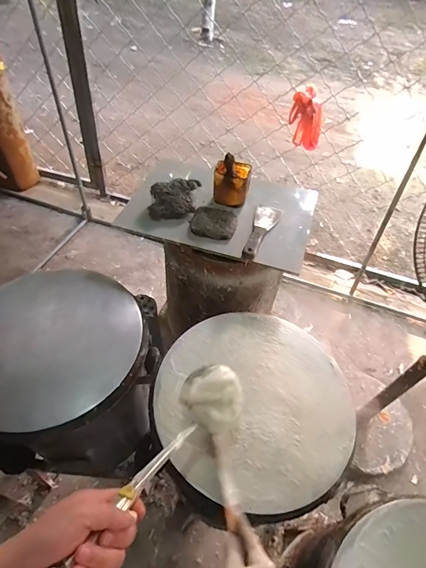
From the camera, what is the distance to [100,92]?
2.207m

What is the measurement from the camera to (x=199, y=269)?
0.846 m

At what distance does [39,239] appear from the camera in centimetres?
211.5

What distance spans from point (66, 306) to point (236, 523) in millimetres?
562

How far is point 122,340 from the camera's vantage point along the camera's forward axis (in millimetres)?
731

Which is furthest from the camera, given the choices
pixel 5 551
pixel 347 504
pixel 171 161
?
pixel 171 161

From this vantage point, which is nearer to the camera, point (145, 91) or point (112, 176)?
point (145, 91)

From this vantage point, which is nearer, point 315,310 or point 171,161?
point 315,310

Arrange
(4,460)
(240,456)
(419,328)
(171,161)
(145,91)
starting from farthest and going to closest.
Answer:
(171,161) > (145,91) > (419,328) > (4,460) > (240,456)

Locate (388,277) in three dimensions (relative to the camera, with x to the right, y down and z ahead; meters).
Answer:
(1.152, -0.041, 2.222)

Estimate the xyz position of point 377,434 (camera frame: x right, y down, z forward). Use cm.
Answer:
(69.6, 63.6, 143.0)

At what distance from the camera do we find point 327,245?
7.801 feet

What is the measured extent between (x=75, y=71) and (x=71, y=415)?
7.349 feet

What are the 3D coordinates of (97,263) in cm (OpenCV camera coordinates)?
(-69.1, -12.2, 202.3)

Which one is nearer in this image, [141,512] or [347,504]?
[141,512]

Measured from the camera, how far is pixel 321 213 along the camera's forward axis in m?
2.531

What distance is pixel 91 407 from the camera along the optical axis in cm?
65.1

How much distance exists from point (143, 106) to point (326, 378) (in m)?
2.044

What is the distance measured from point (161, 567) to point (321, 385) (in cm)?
93.2

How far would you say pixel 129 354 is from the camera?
71.5 centimetres

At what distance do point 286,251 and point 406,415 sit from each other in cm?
116.7

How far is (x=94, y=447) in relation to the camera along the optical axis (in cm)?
89.6

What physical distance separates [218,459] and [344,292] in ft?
5.212
